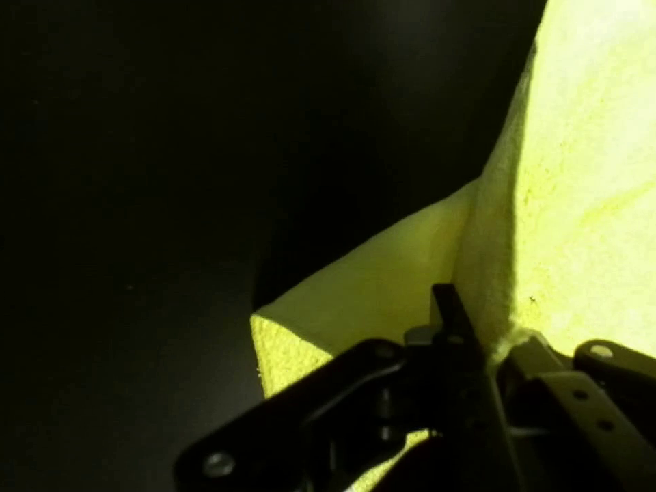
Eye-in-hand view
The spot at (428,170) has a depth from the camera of 10.6 inches.
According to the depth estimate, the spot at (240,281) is 11.0 inches from the camera.
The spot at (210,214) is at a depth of 10.8 inches.
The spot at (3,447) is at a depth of 11.7 inches.
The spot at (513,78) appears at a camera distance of 10.3 inches.
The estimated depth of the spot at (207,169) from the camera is 10.6 inches.
